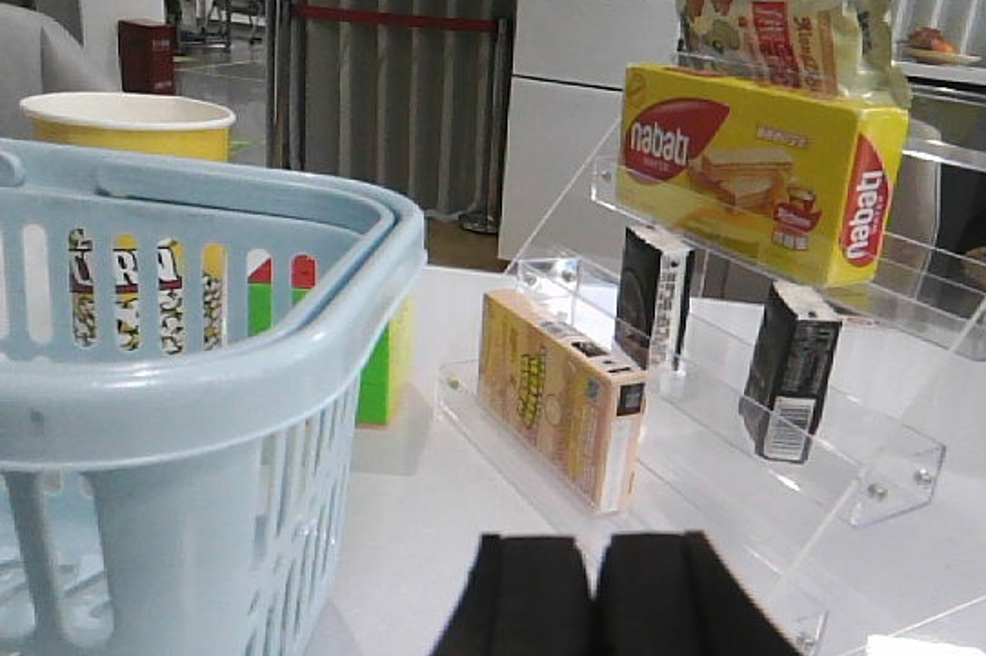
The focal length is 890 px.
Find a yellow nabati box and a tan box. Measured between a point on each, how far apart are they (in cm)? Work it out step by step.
Yellow nabati box: pixel (777, 175), depth: about 47.7 cm
Tan box: pixel (568, 393), depth: about 50.6 cm
Gap in the image plane: about 16.2 cm
Depth gap = 50.6 - 47.7 = 2.9 cm
Straight-line distance = sqrt(gap in the image plane^2 + depth gap^2) = sqrt(16.2^2 + 2.9^2) = 16.5 cm
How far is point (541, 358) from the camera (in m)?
0.530
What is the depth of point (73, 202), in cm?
38.1
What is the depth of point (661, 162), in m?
0.559
